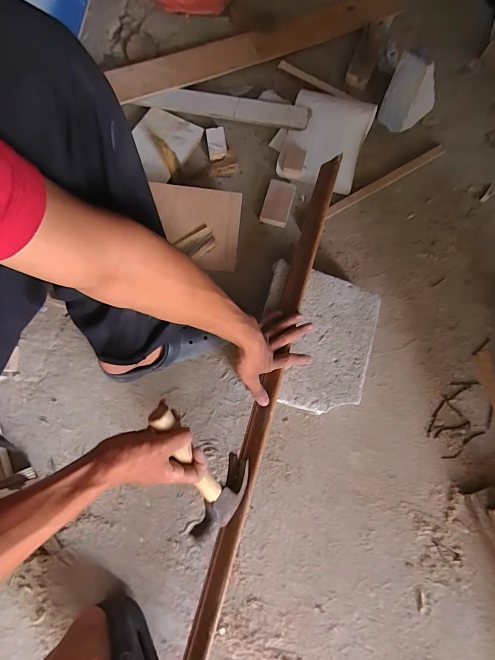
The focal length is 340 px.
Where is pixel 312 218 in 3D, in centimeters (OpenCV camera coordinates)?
(12.3, -21.0, 64.5)

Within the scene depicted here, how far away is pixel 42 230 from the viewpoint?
8.79 inches

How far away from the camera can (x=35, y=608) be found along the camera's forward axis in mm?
574

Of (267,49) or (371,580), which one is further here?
(267,49)

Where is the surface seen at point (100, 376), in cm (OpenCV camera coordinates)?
(-28.3, 8.9, 65.6)

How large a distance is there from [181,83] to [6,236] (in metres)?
0.770

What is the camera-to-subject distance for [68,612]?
572mm

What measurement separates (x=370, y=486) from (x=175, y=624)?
1.325 ft

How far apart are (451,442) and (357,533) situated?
240 mm

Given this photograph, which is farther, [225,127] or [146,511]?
[225,127]

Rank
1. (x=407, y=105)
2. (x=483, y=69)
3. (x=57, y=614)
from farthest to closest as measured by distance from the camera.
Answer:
(x=483, y=69)
(x=407, y=105)
(x=57, y=614)

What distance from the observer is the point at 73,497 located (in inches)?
13.64

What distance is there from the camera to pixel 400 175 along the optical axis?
0.753 meters

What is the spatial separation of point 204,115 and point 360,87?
0.385 metres

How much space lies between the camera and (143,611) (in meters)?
0.571

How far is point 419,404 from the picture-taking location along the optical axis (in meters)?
0.653

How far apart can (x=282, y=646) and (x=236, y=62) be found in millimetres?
1169

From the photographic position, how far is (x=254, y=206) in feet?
2.398

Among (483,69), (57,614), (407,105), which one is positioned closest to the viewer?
(57,614)

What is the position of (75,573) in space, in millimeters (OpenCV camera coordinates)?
(-294, 416, 584)

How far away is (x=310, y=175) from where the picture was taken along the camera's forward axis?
754mm

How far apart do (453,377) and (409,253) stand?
266mm

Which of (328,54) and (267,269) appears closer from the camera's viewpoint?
(267,269)
